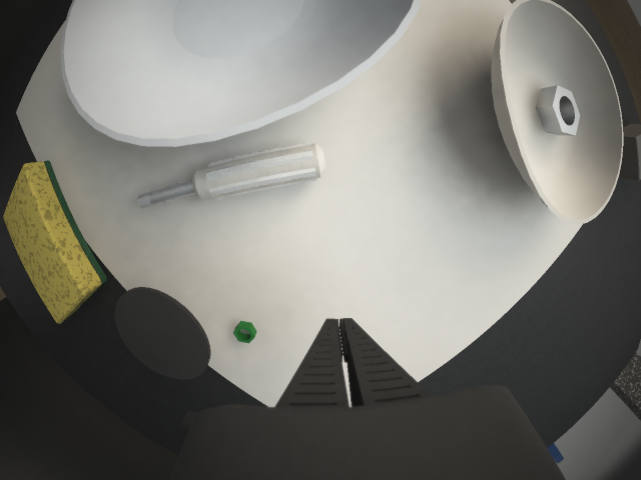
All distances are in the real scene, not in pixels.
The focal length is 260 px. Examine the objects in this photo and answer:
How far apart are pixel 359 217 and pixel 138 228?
13.8 cm

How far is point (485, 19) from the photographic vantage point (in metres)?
0.103

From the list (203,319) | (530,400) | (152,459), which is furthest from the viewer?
(152,459)

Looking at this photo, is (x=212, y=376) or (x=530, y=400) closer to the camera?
(x=212, y=376)

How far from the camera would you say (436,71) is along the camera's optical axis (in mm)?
117

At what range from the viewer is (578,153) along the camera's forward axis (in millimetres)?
117

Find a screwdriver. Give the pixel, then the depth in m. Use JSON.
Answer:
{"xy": [246, 174], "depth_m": 0.115}

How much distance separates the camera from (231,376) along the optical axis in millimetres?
175

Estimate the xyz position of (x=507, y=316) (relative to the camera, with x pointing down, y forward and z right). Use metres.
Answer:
(0.063, 0.170, 0.155)

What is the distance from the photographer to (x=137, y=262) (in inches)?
5.70

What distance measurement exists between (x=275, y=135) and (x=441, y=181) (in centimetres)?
9.6

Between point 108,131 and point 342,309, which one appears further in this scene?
point 342,309

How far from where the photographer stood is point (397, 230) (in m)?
0.144

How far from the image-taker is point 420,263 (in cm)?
15.1

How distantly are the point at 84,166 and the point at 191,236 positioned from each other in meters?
0.103

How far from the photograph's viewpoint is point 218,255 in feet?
0.476

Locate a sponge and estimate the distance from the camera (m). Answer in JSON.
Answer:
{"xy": [51, 242], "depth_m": 0.109}

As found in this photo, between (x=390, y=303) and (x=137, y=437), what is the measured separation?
59.3 cm

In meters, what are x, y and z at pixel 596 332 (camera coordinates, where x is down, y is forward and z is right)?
(0.131, 0.198, 0.389)

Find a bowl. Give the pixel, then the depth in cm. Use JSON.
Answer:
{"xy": [535, 69], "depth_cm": 10.8}

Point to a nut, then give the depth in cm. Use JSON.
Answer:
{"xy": [242, 335], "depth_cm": 15.9}
